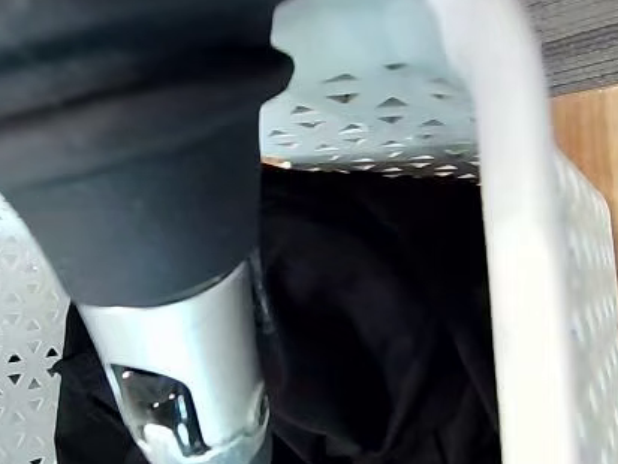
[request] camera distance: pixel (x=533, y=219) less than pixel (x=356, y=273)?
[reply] Yes.
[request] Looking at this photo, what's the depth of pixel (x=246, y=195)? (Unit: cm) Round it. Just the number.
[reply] 6
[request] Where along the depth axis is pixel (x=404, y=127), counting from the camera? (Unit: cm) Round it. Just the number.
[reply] 11
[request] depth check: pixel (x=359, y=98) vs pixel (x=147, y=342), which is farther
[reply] pixel (x=359, y=98)
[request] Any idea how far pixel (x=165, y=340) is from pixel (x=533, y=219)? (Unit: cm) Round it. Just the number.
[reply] 6
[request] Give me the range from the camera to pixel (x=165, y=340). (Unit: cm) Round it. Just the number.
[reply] 7
